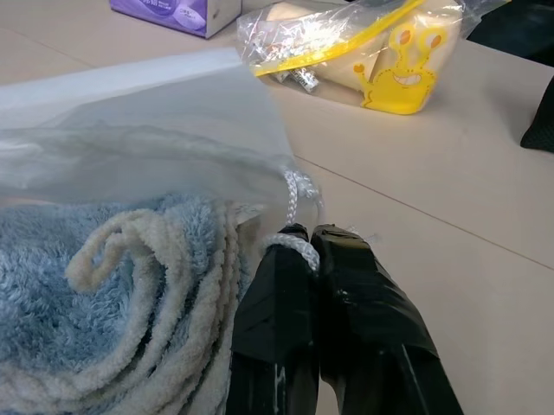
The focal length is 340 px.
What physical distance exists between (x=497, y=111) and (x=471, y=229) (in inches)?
7.41

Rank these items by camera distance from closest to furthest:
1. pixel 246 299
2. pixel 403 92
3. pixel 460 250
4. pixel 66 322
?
pixel 246 299
pixel 66 322
pixel 460 250
pixel 403 92

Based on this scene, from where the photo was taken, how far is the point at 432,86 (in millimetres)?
290

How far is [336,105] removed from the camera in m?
0.311

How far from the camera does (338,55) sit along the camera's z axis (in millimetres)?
280

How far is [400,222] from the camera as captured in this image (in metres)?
0.221

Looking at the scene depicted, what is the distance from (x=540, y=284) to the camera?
20.3 centimetres

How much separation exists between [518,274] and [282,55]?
237 mm

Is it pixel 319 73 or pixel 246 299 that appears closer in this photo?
pixel 246 299

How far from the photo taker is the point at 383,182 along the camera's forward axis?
24.7 centimetres

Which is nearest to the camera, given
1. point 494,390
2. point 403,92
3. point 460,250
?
point 494,390

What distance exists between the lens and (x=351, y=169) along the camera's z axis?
0.253 metres

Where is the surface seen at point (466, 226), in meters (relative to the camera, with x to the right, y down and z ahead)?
(0.131, 0.012, 0.228)

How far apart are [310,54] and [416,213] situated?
158 mm

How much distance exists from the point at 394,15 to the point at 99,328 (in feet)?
0.930

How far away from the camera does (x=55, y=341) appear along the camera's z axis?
0.277ft

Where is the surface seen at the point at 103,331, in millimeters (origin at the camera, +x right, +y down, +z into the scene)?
(-42, 31, 84)

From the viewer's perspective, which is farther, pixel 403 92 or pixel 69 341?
pixel 403 92

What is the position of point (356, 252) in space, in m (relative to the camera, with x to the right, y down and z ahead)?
(0.018, 0.009, 0.072)

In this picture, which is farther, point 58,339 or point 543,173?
point 543,173

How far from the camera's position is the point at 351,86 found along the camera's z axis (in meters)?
0.301

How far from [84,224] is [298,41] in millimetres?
246
